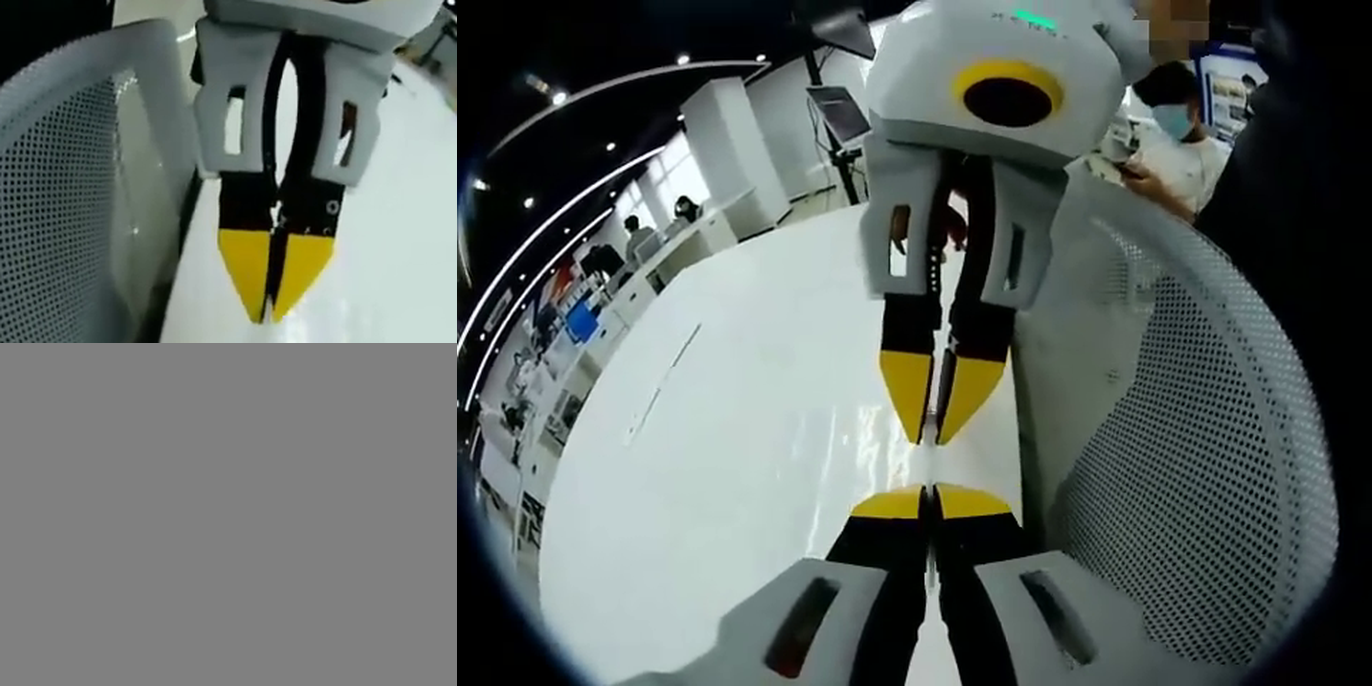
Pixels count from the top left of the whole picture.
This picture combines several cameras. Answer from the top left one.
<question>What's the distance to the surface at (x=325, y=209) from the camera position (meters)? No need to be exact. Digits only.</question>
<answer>0.11</answer>
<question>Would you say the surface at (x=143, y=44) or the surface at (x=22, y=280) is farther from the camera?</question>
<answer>surface at (x=143, y=44)</answer>
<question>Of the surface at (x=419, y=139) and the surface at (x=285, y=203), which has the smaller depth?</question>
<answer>surface at (x=285, y=203)</answer>
